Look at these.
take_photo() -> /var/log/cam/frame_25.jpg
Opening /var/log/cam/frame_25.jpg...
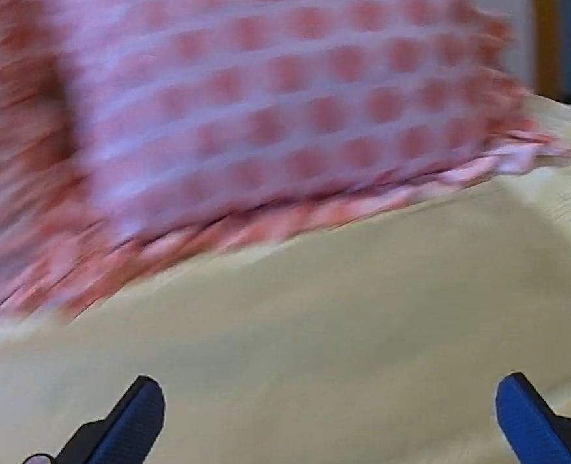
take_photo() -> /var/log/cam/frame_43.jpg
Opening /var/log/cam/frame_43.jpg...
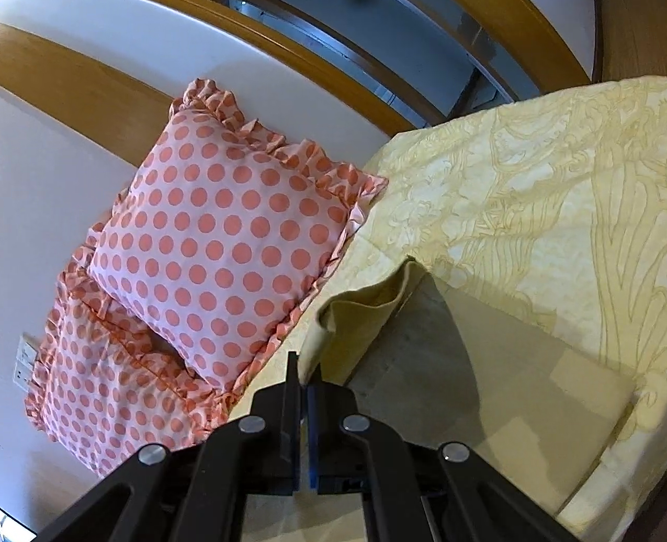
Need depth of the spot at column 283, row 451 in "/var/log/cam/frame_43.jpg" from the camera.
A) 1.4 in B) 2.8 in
B) 2.8 in
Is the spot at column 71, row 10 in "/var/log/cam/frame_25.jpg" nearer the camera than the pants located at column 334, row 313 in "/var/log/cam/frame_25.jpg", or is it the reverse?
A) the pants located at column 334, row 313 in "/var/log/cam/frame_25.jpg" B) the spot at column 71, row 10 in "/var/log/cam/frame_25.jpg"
A) the pants located at column 334, row 313 in "/var/log/cam/frame_25.jpg"
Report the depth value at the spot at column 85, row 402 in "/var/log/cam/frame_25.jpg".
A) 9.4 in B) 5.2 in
A) 9.4 in
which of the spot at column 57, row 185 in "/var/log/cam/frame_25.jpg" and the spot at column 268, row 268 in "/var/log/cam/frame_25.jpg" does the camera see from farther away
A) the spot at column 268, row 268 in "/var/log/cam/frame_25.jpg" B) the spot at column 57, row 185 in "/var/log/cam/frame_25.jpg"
B) the spot at column 57, row 185 in "/var/log/cam/frame_25.jpg"
